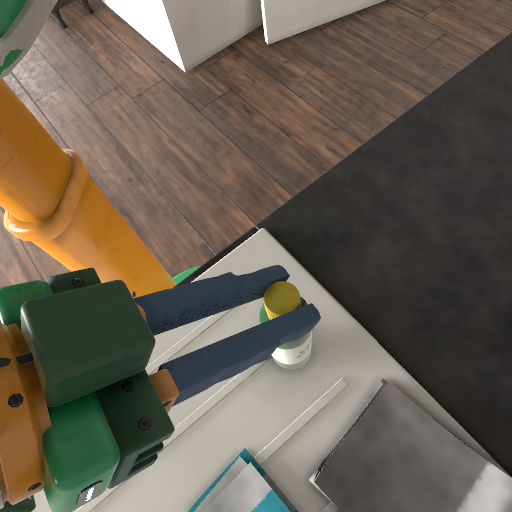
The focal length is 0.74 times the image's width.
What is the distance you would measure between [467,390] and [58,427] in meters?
0.315

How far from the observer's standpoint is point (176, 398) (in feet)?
0.542

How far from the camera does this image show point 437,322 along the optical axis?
0.348 meters

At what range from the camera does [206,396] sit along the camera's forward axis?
13.29 inches

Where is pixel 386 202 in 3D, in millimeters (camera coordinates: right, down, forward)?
(139, -57, 410)

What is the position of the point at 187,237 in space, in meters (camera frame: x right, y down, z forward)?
(-0.267, -0.072, 1.501)

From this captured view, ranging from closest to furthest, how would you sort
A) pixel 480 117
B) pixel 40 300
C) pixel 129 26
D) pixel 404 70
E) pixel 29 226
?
pixel 40 300
pixel 480 117
pixel 29 226
pixel 404 70
pixel 129 26

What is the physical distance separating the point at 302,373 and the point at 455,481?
0.135 metres

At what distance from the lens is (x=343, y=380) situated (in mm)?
328

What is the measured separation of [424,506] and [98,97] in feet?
6.995

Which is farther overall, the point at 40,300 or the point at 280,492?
the point at 280,492

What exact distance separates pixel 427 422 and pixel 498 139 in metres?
0.319

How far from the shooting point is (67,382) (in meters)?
0.119

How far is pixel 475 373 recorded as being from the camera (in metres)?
0.325

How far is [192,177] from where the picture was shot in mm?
1631

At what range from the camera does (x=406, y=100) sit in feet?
5.492

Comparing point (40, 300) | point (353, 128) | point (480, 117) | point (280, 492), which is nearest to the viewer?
point (40, 300)

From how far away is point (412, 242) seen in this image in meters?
0.386

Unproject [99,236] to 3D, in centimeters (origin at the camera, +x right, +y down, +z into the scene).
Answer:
(-27.2, -3.4, 66.9)

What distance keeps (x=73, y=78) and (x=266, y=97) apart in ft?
3.474

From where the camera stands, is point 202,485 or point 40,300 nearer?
point 40,300

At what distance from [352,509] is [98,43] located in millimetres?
2496

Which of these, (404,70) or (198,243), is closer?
(198,243)
